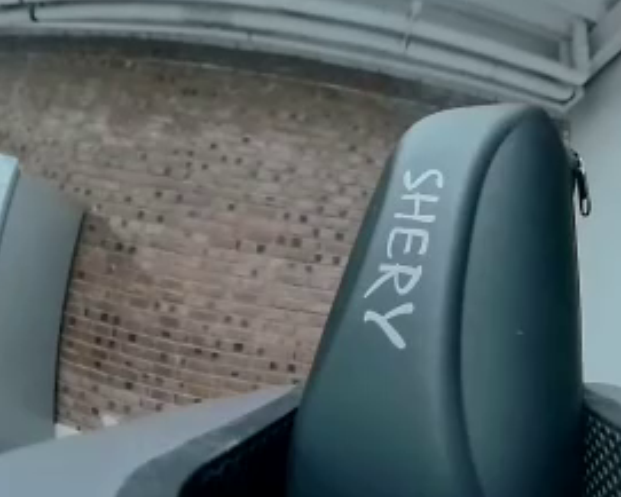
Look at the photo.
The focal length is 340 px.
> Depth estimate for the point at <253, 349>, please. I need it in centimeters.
164.5 cm
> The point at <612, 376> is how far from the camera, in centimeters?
110.7 cm
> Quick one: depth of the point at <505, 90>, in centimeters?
154.0 cm
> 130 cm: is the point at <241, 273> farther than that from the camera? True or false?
true
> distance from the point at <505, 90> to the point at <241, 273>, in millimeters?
1663 mm
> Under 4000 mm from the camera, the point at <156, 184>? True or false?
true
